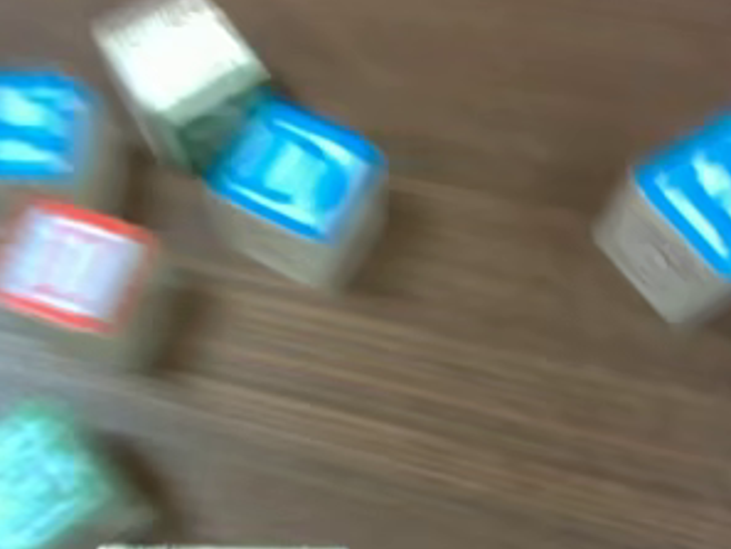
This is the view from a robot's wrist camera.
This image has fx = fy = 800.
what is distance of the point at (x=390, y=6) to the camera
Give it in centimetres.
25.4 centimetres
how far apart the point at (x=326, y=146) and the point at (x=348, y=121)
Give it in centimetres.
4.4 centimetres
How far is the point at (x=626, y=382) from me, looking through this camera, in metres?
0.206 metres
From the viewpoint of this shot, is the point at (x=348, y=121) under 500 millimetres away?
Yep
